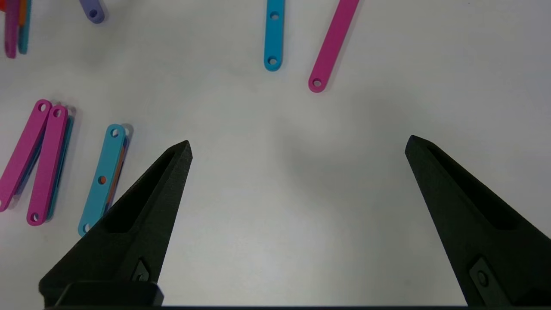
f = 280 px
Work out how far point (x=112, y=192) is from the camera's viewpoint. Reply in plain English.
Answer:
Close to 290 mm.
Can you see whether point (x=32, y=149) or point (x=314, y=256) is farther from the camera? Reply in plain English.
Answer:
Point (x=32, y=149), it's more distant.
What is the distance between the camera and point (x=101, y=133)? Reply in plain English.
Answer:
Point (x=101, y=133) sits about 304 mm away.
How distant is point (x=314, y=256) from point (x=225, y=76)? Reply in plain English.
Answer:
My estimate is 203 mm.
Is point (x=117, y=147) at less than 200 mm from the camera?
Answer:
No.
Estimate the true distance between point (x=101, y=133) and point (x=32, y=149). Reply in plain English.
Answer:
My estimate is 75 mm.
